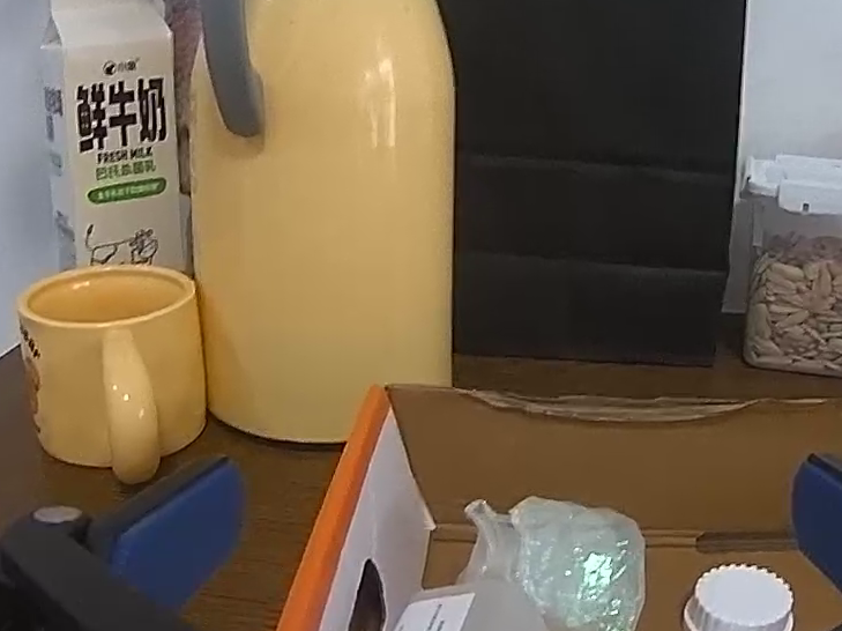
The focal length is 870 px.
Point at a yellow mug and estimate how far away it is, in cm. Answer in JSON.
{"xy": [111, 344], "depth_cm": 35.0}
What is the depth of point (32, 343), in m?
0.365
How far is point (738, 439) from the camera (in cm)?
33.7
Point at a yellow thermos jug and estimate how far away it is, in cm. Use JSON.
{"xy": [323, 83], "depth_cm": 38.0}
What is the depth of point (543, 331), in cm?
55.3
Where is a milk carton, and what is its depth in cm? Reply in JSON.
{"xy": [105, 52], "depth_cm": 45.9}
